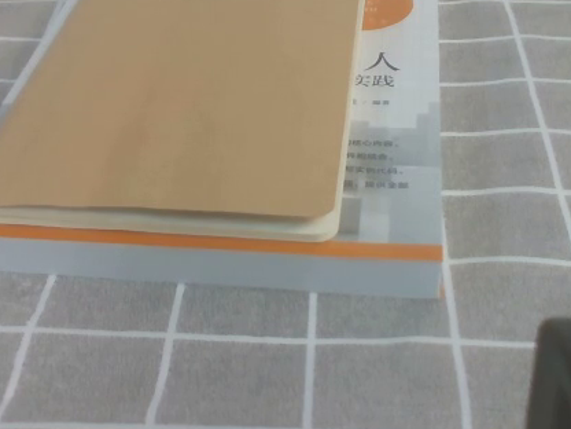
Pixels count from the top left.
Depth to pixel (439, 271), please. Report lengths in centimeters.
Maybe 28.2 centimetres.
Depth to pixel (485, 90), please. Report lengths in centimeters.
Maybe 38.4 centimetres.
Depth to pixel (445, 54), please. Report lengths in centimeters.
Maybe 40.8 centimetres.
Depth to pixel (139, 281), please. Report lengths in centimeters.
Maybe 29.9 centimetres.
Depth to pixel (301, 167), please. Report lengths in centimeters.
Maybe 30.1 centimetres.
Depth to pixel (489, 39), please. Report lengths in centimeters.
Maybe 41.7 centimetres.
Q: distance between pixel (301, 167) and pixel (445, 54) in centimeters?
14.3 centimetres
